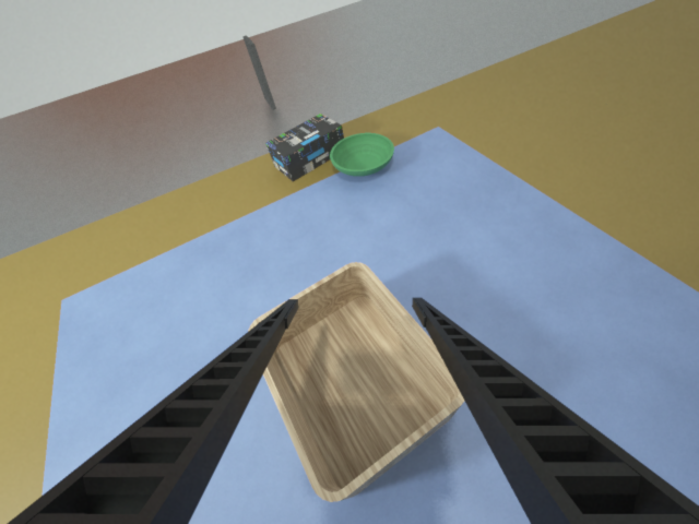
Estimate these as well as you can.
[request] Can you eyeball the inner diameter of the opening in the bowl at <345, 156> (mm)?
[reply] 78
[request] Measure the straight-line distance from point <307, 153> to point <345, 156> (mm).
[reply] 54
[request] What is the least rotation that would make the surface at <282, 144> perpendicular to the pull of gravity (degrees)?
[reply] 0
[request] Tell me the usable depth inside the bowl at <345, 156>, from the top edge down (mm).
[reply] 20
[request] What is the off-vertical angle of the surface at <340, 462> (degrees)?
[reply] 90
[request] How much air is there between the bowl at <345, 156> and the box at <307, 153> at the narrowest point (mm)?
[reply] 7
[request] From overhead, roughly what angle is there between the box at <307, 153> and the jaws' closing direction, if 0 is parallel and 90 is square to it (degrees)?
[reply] 39
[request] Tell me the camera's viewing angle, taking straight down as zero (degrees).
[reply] 37
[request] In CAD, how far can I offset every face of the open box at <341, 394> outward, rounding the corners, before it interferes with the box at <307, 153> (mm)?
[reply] 208
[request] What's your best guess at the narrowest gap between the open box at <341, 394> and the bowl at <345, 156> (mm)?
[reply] 161
